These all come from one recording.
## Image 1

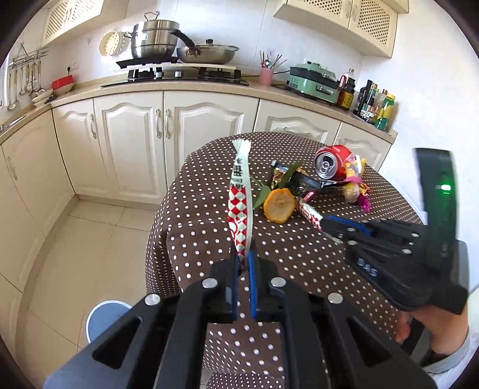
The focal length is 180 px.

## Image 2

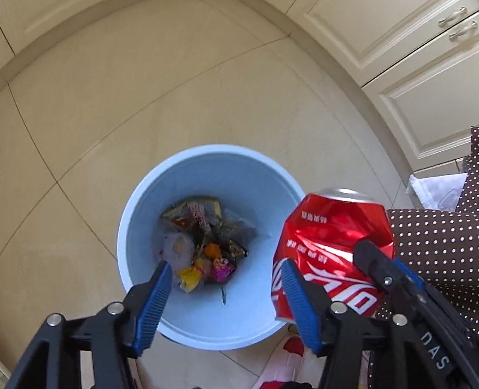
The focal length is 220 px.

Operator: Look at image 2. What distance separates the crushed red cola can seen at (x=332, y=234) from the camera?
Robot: 5.6 in
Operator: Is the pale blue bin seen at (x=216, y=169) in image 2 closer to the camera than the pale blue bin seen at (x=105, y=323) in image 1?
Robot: yes
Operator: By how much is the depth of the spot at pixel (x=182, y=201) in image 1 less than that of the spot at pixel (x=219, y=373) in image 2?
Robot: 7.9 in
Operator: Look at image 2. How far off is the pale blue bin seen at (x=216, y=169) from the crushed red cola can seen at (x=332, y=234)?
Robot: 7.9 in
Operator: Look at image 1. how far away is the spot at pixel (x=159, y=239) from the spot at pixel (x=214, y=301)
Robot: 6.5 in
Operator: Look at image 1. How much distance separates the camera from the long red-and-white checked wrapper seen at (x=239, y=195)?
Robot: 4.2 in
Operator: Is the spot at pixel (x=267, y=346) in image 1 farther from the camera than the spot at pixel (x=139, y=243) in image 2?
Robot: no
